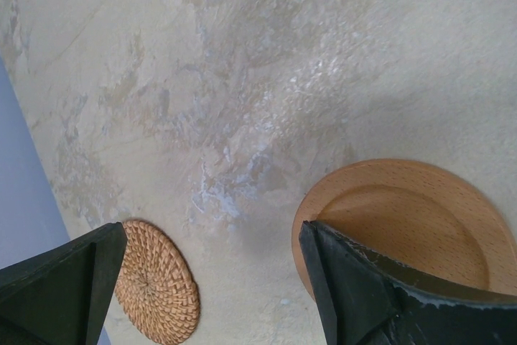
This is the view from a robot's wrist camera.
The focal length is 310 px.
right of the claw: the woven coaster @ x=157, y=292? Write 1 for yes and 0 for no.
0
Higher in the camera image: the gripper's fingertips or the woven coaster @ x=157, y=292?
The gripper's fingertips
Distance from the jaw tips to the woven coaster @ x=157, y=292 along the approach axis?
About 0.014 m
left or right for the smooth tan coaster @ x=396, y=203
Right
